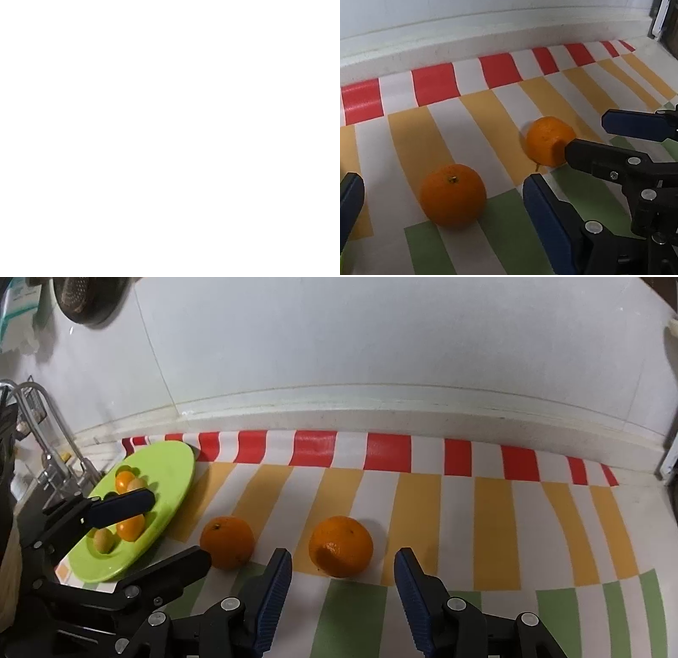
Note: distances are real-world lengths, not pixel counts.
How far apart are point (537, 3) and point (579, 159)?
21.9cm

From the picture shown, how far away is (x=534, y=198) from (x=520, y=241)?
2.49 inches

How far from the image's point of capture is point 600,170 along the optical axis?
0.429 ft

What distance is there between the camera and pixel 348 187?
3.44 inches

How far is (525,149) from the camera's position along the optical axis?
0.210 meters

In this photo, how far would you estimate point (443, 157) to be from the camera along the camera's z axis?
18.9cm

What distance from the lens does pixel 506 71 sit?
271 millimetres

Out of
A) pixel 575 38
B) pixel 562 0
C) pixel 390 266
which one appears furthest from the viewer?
pixel 575 38

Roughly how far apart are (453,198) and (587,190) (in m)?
0.111

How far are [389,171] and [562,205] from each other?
5.21 inches

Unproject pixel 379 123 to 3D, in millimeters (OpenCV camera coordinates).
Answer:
(-112, -11, 198)

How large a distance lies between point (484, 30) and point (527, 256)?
21.9 centimetres

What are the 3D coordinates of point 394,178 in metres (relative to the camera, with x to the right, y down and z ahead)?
(-0.082, 0.032, 0.168)

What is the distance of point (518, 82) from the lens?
0.887ft

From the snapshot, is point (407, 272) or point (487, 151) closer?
point (407, 272)

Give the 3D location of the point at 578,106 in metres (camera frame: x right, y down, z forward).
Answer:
(0.076, -0.032, 0.262)

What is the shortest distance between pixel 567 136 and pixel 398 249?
141 millimetres

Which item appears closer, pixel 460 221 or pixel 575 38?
pixel 460 221

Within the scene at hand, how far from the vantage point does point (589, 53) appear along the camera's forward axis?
338mm

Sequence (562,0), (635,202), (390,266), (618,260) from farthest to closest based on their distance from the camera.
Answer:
1. (562,0)
2. (390,266)
3. (635,202)
4. (618,260)

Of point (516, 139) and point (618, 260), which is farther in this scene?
point (516, 139)

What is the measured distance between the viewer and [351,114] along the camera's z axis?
0.193 m

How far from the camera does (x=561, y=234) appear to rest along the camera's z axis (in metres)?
0.083
